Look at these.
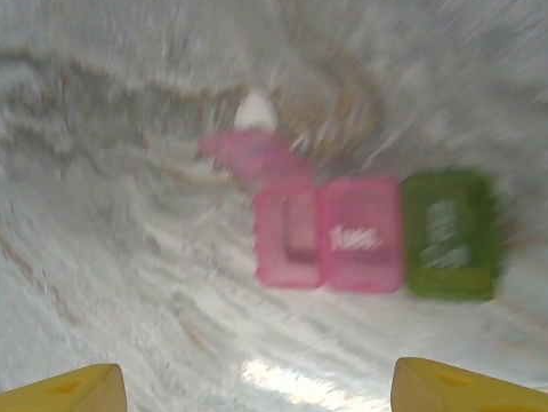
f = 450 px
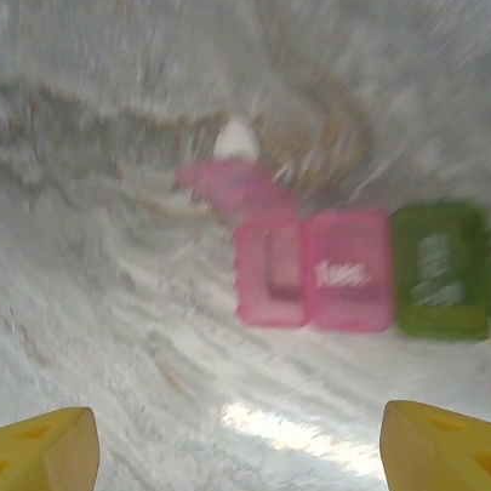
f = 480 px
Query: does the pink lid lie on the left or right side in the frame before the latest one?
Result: right
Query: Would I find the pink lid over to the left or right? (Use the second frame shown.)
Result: right
